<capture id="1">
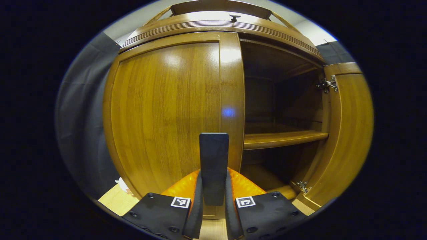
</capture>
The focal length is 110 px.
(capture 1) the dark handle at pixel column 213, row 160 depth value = 107 millimetres
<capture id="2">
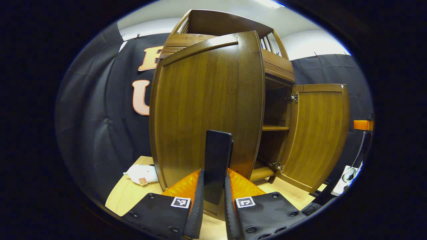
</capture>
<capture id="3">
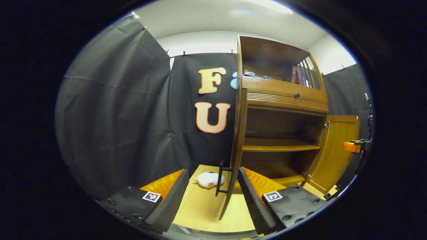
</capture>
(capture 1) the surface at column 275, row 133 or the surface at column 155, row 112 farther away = the surface at column 275, row 133
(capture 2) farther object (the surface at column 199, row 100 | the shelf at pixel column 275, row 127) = the shelf at pixel column 275, row 127
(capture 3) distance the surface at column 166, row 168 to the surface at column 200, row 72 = 1159 millimetres
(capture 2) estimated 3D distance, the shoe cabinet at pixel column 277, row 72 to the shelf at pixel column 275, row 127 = 264 millimetres
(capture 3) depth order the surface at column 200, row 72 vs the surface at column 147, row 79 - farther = the surface at column 200, row 72
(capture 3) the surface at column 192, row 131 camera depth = 1031 millimetres
